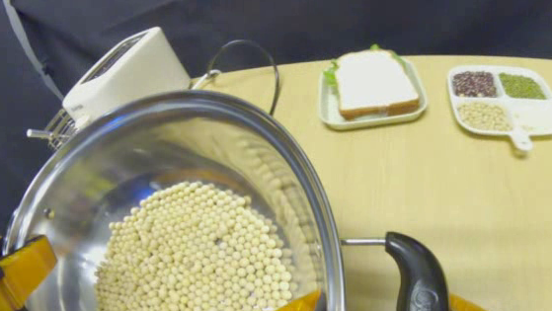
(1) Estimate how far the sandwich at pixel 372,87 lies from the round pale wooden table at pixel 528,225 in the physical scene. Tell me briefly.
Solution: Somewhere around 28.1 cm.
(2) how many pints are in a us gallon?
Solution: eight pints
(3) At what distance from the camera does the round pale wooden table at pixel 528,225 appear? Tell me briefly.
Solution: About 24.4 cm from the camera.
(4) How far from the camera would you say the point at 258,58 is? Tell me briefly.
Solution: It's about 67.6 cm away.
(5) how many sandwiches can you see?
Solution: just one
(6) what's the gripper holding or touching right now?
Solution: it looks like it's gripping a shiny metal pot with dried beans inside.
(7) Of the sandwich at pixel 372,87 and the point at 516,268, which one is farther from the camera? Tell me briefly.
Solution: Farther: the sandwich at pixel 372,87
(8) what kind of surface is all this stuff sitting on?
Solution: a pale wooden table
